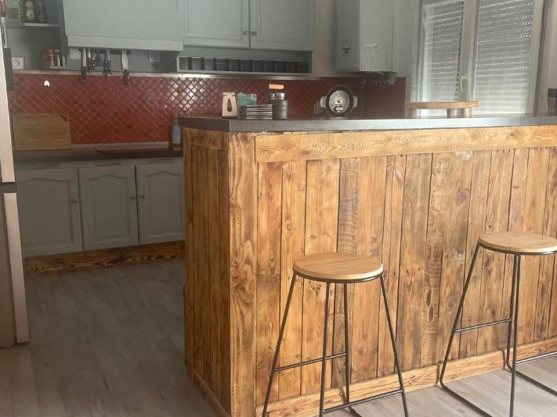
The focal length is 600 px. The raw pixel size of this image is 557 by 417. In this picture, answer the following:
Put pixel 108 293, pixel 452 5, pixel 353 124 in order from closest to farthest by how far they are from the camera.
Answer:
pixel 353 124 → pixel 108 293 → pixel 452 5

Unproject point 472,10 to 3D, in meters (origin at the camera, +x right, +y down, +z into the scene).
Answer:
(1.56, -1.59, 4.77)

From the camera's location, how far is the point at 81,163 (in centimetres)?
457

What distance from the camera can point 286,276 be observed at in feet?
7.78

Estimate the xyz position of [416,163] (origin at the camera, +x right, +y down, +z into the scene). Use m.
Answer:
(0.59, -0.19, 2.55)

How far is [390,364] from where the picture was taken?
2.69 metres

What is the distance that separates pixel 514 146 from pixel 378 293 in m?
0.94

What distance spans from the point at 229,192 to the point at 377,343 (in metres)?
1.01

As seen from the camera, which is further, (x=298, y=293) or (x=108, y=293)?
(x=108, y=293)

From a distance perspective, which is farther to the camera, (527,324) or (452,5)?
(452,5)

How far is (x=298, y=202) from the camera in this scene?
2330 mm

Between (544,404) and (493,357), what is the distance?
1.17 feet

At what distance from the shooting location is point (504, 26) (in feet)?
14.8

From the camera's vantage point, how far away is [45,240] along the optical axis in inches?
177

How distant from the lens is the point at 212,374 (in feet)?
8.38

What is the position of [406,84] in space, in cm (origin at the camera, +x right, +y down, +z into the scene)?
(122, -119, 567)

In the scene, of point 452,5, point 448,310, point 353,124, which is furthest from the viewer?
point 452,5

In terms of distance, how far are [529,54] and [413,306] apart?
247 centimetres

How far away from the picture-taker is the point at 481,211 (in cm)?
275

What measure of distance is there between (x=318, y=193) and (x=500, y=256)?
1.09 m

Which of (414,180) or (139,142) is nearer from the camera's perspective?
(414,180)

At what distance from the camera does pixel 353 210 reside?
2.45 meters

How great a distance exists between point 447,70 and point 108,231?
3.18 metres
